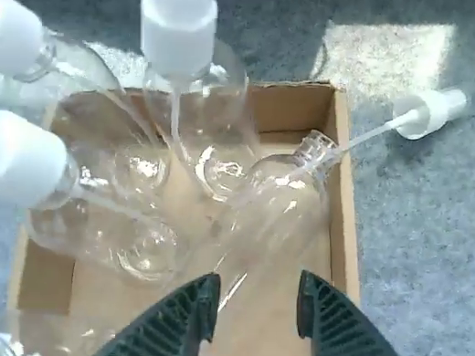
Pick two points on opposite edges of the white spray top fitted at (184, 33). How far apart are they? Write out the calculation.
Real size ~ 2.2 cm
Edge pixels: (142, 33), (215, 33)
Size in pixels = 215 - 142 = 73 px
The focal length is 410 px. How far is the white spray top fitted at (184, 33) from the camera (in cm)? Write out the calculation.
Depth = focal length * real size / size in pixels = 410 * 2.2 / 73 = 12.4 cm
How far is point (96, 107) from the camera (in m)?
0.174
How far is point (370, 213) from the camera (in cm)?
22.0
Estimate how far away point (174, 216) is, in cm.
23.0
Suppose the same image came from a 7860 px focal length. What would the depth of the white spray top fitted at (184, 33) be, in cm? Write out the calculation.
Depth = focal length * real size / size in pixels = 7860 * 2.2 / 73 = 236.9 cm
